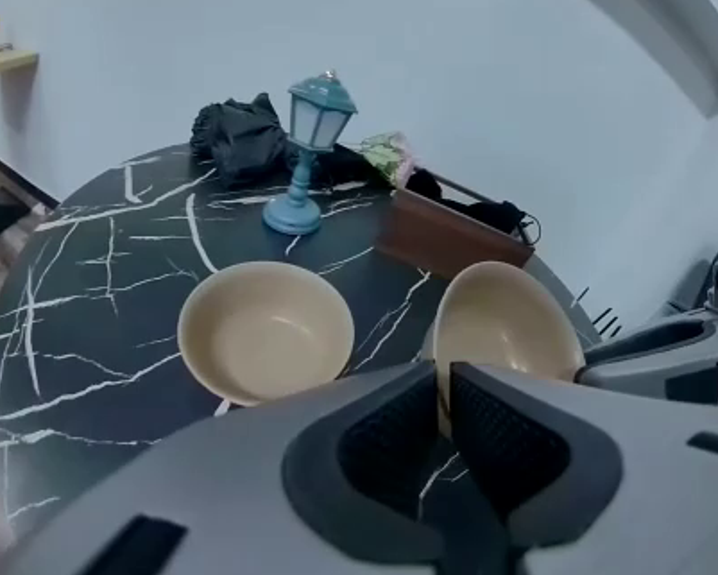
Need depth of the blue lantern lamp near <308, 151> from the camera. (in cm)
Its depth is about 27.7 cm.
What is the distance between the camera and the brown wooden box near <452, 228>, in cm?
Roughly 30.9 cm from the viewpoint.
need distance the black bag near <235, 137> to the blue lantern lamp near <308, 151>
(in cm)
About 15.1 cm apart.
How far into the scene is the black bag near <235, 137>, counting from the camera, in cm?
About 34.4 cm.
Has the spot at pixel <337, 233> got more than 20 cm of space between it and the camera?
Yep.
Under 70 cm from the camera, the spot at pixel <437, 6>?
Yep.
